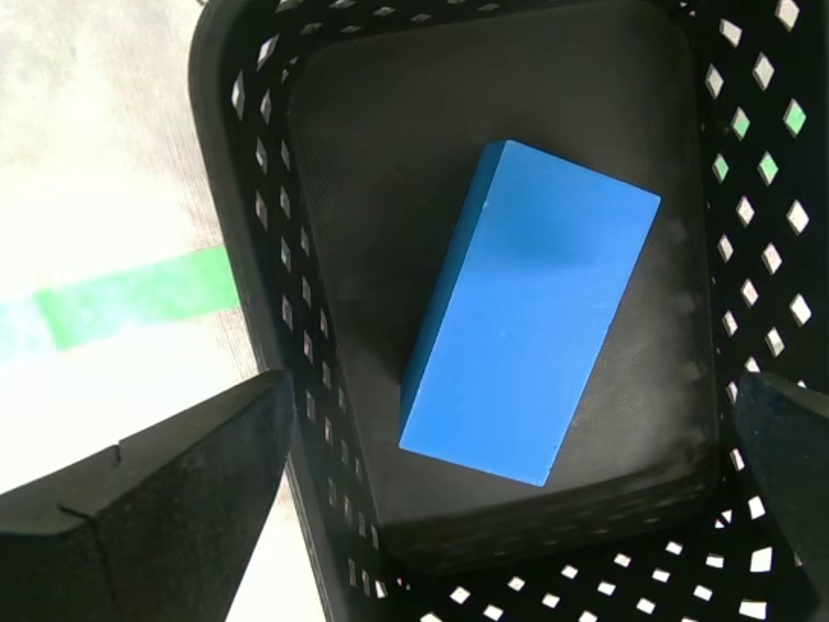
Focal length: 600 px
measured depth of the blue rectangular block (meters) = 0.14
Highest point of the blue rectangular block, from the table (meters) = 0.04
